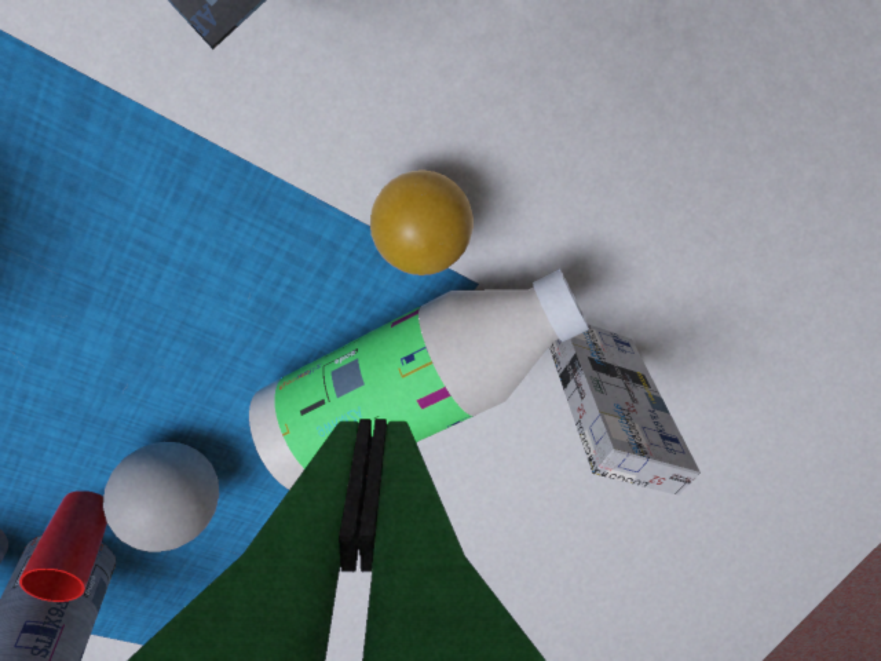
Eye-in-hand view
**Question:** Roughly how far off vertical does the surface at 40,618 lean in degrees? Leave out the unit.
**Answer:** 0

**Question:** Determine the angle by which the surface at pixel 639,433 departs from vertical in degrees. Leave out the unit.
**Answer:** 0

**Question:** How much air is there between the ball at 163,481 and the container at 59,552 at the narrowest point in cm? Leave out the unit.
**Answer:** 2.9

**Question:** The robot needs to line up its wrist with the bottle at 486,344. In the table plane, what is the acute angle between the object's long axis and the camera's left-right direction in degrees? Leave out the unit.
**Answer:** 29

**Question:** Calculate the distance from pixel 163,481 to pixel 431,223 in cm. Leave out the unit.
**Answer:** 19.4

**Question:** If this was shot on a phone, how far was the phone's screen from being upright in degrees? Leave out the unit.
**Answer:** 53

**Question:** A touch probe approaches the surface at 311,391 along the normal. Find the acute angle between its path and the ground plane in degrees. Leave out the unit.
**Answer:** 21

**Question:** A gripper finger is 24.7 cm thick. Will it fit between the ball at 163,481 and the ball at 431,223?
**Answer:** no

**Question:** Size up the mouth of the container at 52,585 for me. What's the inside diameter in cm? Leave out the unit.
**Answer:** 2.9

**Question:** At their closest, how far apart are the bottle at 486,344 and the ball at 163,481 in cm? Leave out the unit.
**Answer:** 5.3

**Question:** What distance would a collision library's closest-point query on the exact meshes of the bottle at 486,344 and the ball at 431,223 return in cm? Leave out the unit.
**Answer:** 1.6

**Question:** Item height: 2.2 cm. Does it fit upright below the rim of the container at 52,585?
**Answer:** yes

